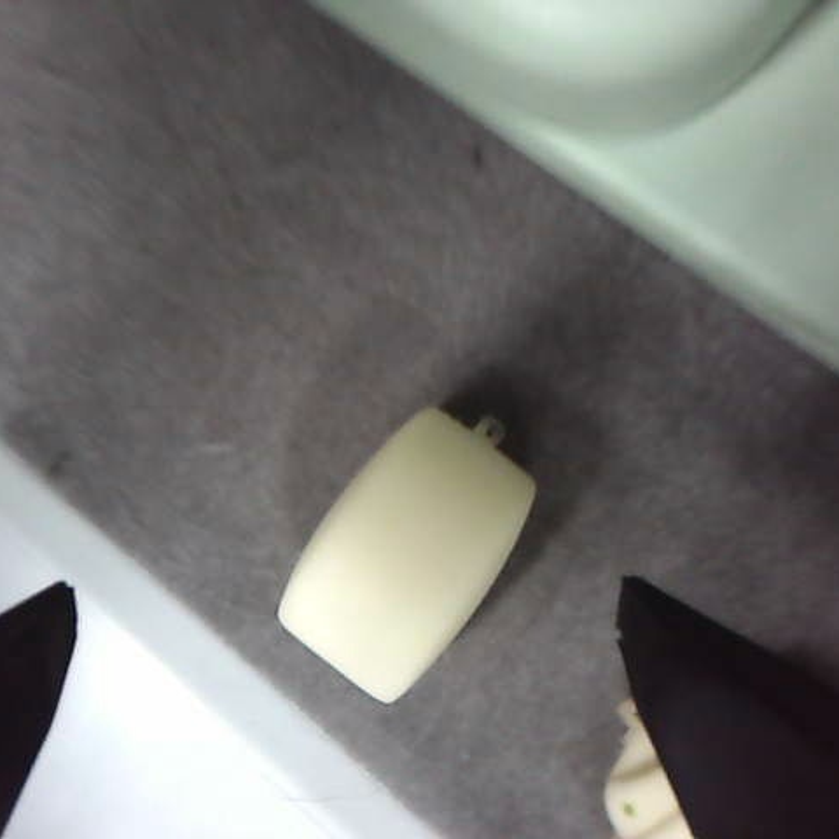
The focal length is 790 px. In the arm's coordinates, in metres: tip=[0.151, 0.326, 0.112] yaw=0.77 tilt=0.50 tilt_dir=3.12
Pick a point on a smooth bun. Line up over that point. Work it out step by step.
Smooth bun: at (409, 551)
Spot straight below the gripper: (417, 559)
Gap right in the picture ~ -0.001 m
Gap up in the picture ~ 0.001 m
Picture right, in the arm's axes = (cos(yaw), sin(yaw)) = (cos(0.77), sin(0.77)) = (0.718, 0.696)
Picture up, in the arm's axes = (-sin(yaw), cos(yaw)) = (-0.696, 0.718)
Move = gap right * picture right + gap up * picture up = -0.001 * (0.718, 0.696) + 0.001 * (-0.696, 0.718) = (-0.001, 0.000) m
Goal = tip + move = (0.151, 0.326) + (-0.001, 0.000) = (0.150, 0.326) m
Distance to move = sqrt((-0.001)**2 + 0.000**2) = 0.001 m
Already lined up (within 0.02 m)? 0.001 < 0.02, so yes
